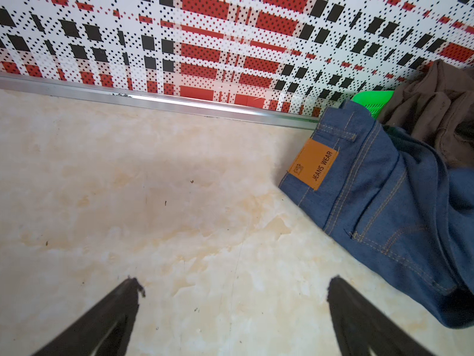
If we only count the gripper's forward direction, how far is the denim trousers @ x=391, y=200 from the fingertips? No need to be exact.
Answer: 15cm.
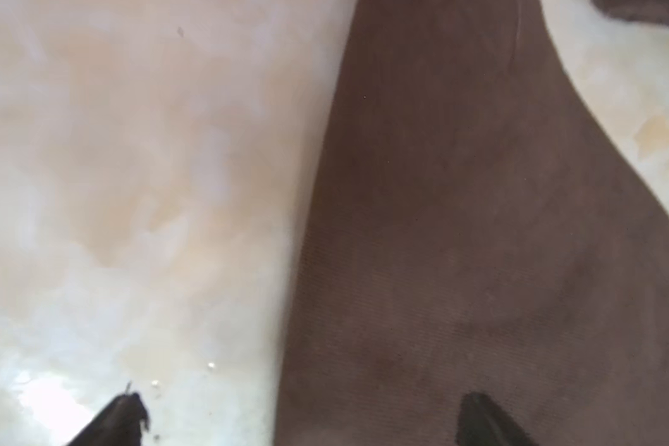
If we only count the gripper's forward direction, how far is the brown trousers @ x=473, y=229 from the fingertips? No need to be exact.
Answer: 8cm.
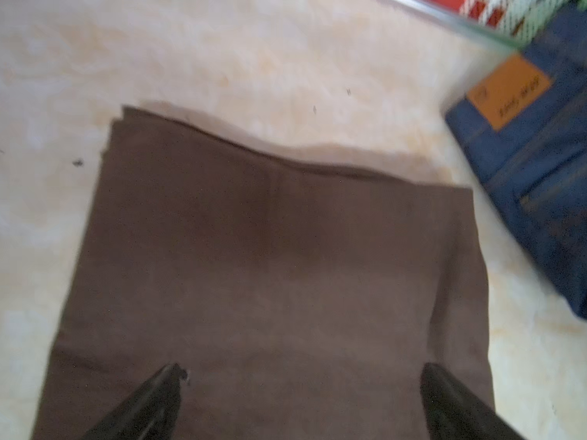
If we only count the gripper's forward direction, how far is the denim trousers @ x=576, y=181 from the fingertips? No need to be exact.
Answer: 20cm.
